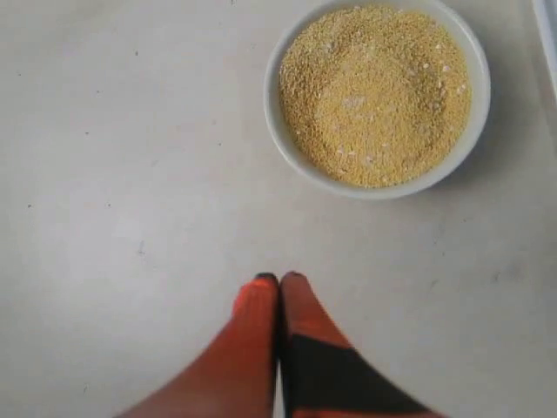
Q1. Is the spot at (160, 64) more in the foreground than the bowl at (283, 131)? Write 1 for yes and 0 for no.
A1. 0

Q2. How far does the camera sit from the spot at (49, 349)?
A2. ~32.0 centimetres.

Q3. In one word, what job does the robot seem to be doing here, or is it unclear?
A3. Unclear

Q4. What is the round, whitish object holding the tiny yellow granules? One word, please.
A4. Bowl

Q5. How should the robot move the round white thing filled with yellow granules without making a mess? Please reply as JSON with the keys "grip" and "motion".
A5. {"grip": "hold the rim firmly", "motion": "keep it level and move slowly so nothing spills"}

